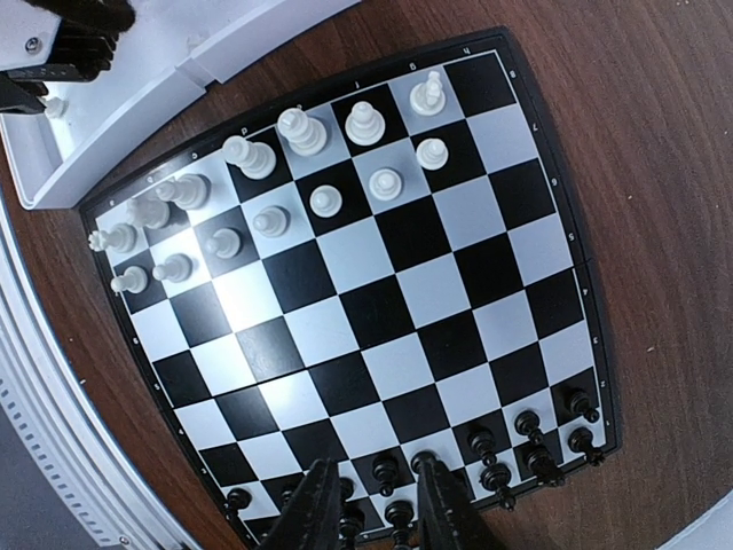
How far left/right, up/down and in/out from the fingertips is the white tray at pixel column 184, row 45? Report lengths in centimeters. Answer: Left 11.9 centimetres; up 13.8 centimetres; forward 17.1 centimetres
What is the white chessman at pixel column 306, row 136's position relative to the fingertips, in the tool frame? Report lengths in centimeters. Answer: Left 3.1 centimetres; up 7.6 centimetres; forward 11.1 centimetres
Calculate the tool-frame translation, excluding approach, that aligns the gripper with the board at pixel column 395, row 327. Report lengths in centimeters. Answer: Right 1.0 centimetres; down 2.1 centimetres
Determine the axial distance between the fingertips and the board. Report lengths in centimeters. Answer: 11.1 centimetres
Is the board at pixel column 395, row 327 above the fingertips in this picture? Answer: Yes
